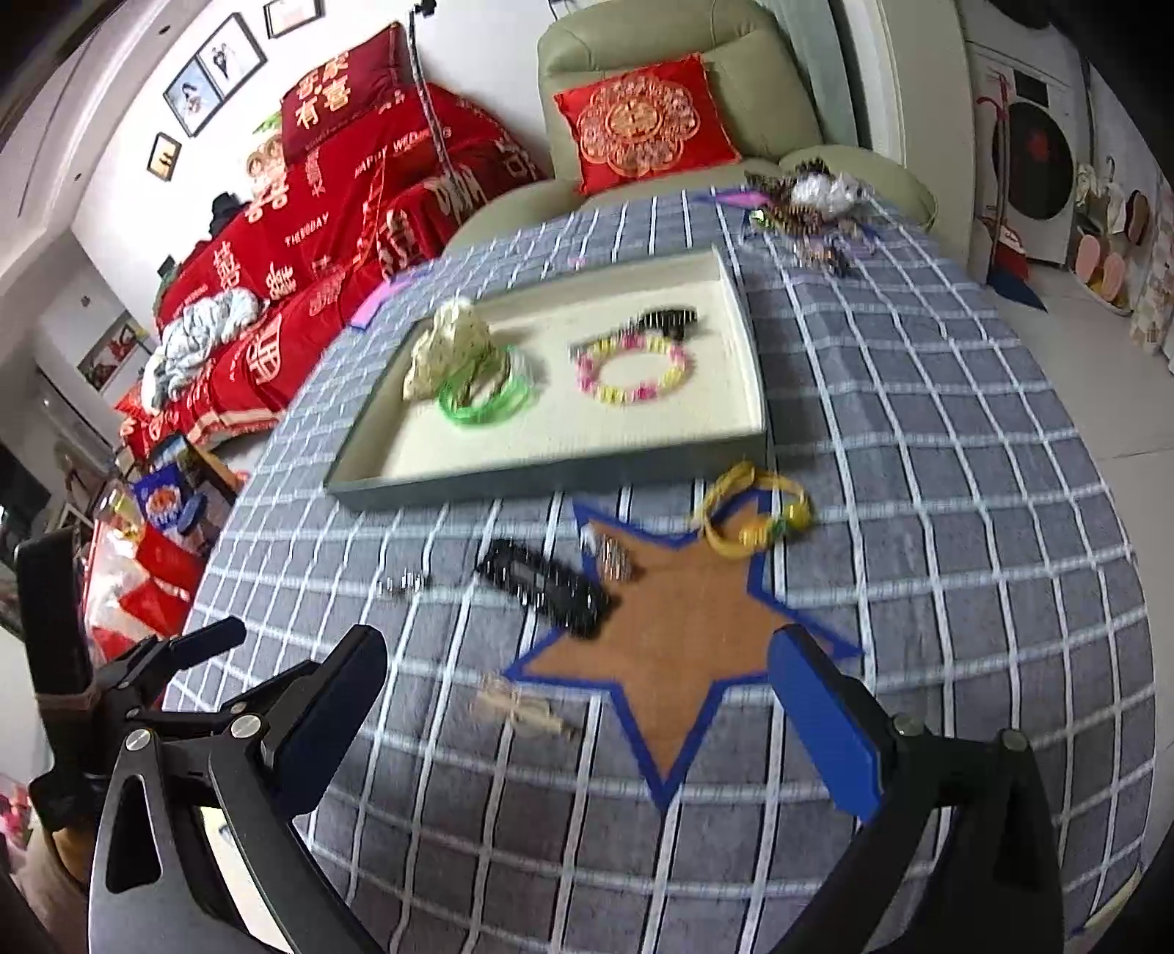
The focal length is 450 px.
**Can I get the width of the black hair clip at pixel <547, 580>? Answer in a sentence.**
For the black hair clip at pixel <547, 580>, the width is 1.1 inches.

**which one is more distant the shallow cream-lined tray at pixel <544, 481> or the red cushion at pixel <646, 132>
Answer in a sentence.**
Ranking the shallow cream-lined tray at pixel <544, 481> and the red cushion at pixel <646, 132> by depth, the farther comes out as the red cushion.

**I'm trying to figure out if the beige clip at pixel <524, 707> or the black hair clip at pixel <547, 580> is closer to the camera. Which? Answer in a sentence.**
Of the beige clip at pixel <524, 707> and the black hair clip at pixel <547, 580>, nearest the camera position is the beige clip.

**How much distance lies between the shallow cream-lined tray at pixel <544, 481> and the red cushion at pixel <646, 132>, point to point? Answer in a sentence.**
The Euclidean distance from the shallow cream-lined tray at pixel <544, 481> to the red cushion at pixel <646, 132> measures 41.2 inches.

